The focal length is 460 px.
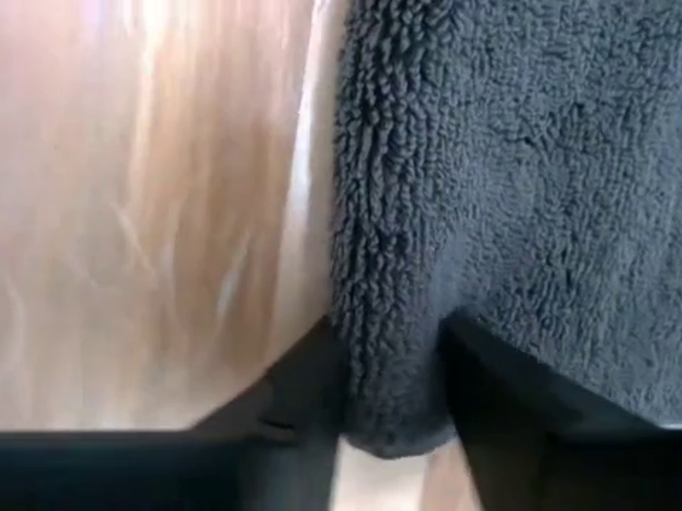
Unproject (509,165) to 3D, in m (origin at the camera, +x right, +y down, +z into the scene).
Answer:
(0.036, -0.019, 0.097)

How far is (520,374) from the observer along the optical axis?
0.073 metres

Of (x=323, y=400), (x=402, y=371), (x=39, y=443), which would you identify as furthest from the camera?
(x=402, y=371)

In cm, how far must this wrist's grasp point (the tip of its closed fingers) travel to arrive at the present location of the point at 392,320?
1.8

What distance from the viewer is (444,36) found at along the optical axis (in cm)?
8.8

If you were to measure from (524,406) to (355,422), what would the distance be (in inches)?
1.51

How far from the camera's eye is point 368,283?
0.091 meters

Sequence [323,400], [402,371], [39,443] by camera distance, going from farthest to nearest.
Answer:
1. [402,371]
2. [323,400]
3. [39,443]

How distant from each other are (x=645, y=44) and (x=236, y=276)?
0.333 ft

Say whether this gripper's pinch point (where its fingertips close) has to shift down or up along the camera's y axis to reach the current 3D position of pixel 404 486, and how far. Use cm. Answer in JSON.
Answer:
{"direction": "down", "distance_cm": 3.9}

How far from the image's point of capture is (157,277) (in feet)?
0.326

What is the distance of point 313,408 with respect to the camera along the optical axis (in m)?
0.063

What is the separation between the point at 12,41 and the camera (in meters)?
0.086

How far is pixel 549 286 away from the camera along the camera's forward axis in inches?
4.03

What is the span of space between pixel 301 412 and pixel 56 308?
0.064m

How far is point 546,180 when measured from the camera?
0.325 ft

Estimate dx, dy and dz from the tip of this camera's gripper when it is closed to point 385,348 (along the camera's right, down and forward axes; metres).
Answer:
(-0.005, 0.000, -0.017)

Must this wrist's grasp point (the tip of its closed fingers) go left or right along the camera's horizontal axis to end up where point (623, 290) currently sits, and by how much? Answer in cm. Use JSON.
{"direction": "right", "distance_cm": 5.3}

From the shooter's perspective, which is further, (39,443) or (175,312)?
(175,312)

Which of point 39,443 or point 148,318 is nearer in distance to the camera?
point 39,443

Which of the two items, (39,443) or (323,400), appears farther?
(323,400)

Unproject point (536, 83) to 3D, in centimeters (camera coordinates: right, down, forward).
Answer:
(4.1, -3.6, 9.4)

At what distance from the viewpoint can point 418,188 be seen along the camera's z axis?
0.091m

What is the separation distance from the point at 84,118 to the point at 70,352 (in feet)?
0.158

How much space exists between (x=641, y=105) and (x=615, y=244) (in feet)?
0.101

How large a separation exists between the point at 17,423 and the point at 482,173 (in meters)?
0.110

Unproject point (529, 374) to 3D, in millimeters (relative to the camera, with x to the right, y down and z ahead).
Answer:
(30, 19, 73)
